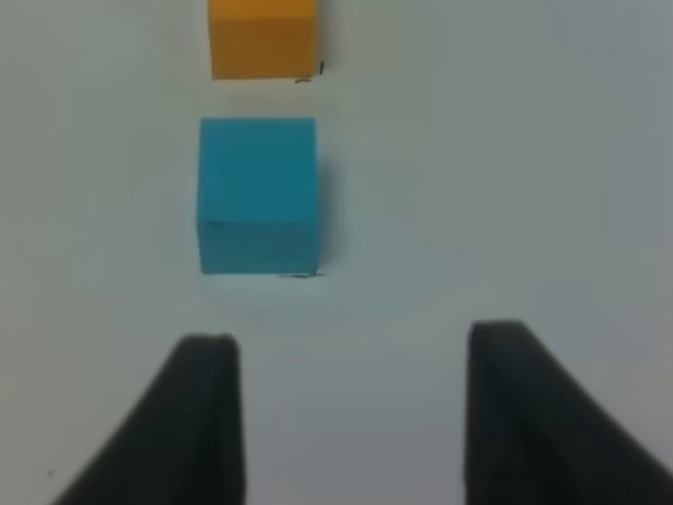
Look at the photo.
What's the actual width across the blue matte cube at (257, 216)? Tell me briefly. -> Probably around 39 mm.
